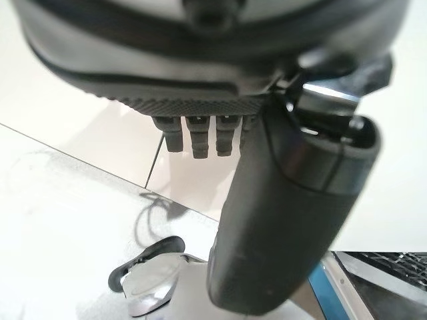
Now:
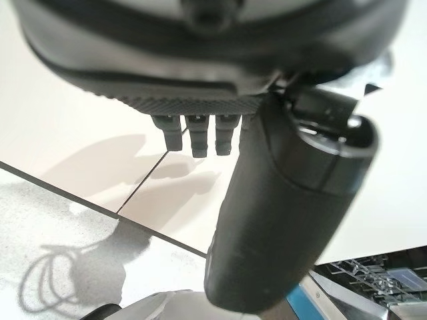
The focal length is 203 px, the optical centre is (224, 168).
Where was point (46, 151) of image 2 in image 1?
[70, 134]
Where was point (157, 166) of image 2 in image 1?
[161, 147]
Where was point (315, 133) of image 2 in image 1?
on the gripper
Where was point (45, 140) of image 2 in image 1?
[65, 125]
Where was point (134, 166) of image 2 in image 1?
[141, 147]
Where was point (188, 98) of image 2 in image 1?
on the gripper
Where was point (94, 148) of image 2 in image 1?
[103, 131]
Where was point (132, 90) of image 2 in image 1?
on the gripper
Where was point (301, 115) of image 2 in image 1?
on the gripper
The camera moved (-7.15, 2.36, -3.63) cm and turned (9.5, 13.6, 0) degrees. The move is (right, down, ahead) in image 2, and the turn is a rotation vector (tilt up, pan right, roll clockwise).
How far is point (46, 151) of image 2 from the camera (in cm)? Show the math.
In image 1: (70, 134)
Lens distortion: small
Without the rotation = (70, 134) rotated by (-9.5, -13.6, 0) degrees = (-21, 164)
Parallax in x = -21 − 46 = -67 px
Pixels from centre = -21 − 224 = -245 px
Depth = (focal length × move right − pixels from centre × move ahead) / parallax = (203 × (-7.15) − (-245) × (-3.63)) / (-67) = (-1451.45 − 889.35) / (-67) = -2340.8 / (-67) = 34.9 cm
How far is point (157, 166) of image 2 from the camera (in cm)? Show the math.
In image 1: (161, 147)
Lens distortion: small
Without the rotation = (161, 147) rotated by (-9.5, -13.6, 0) degrees = (103, 180)
Parallax in x = 103 − 157 = -54 px
Pixels from centre = 103 − 224 = -121 px
Depth = (focal length × move right − pixels from centre × move ahead) / parallax = (203 × (-7.15) − (-121) × (-3.63)) / (-54) = (-1451.45 − 439.23) / (-54) = -1890.68 / (-54) = 35.0 cm
